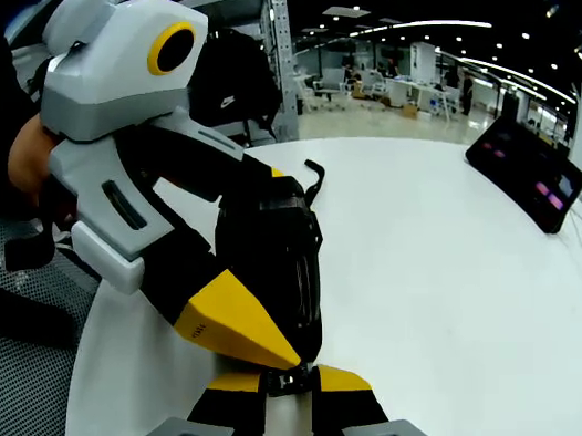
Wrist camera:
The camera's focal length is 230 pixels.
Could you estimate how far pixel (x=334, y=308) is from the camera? approximately 6.0 in
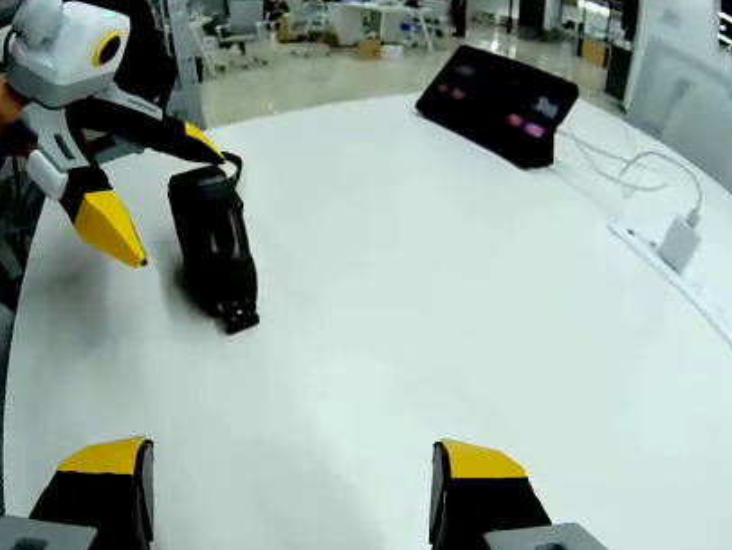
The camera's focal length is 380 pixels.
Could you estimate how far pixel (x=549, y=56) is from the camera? approximately 156.5 in
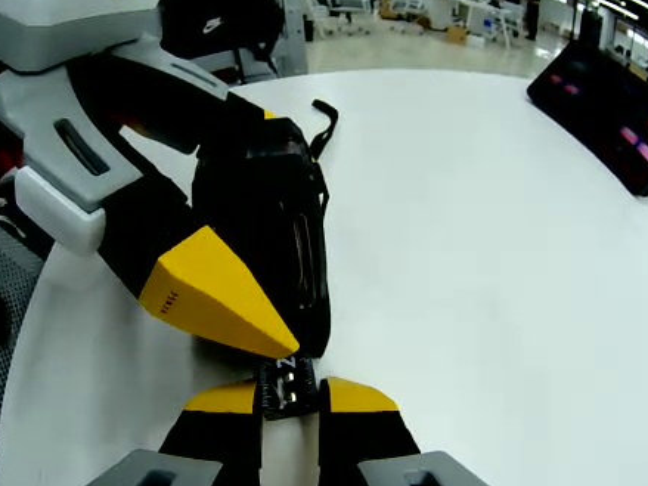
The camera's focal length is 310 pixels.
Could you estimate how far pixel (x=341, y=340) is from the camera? approximately 5.9 in
